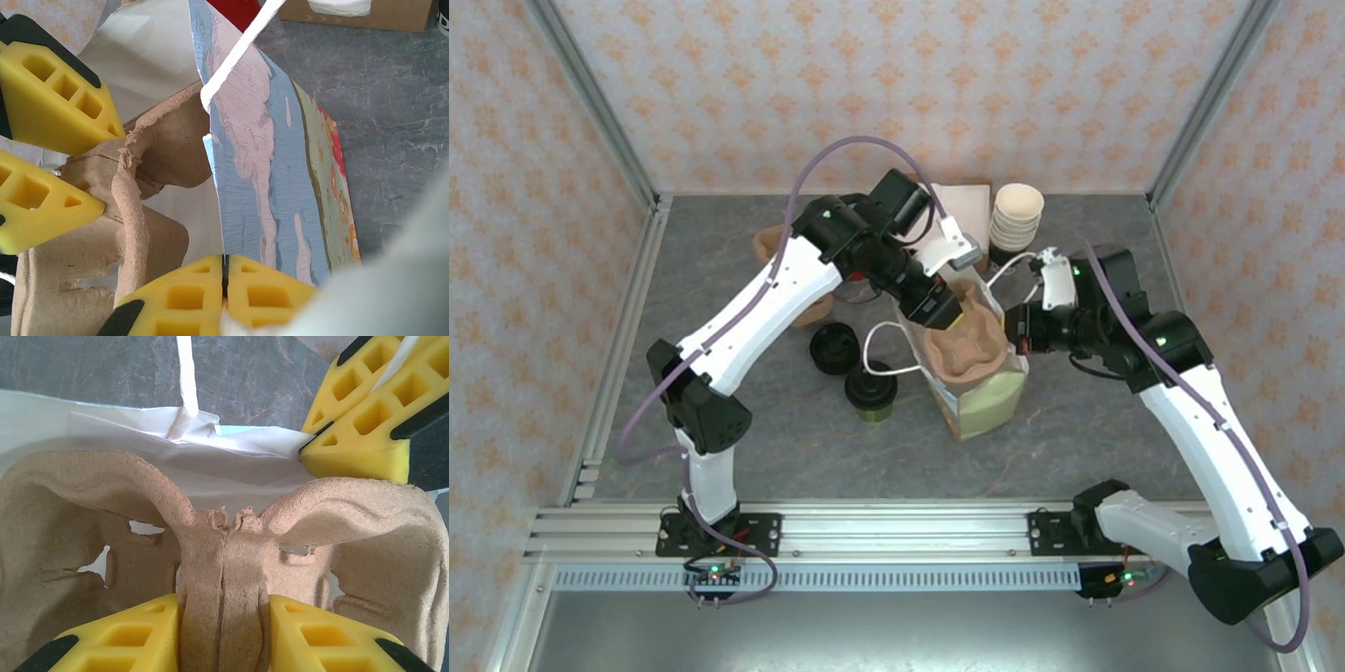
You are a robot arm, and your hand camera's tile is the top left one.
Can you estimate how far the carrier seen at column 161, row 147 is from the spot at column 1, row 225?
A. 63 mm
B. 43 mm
A
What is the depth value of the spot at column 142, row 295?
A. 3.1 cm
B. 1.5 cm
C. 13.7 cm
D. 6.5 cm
D
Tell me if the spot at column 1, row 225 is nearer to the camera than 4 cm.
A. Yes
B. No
B
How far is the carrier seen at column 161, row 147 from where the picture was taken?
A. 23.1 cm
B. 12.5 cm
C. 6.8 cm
B
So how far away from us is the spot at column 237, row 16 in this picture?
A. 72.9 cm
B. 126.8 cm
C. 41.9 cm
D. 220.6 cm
C
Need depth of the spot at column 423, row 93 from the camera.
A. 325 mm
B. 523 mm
A
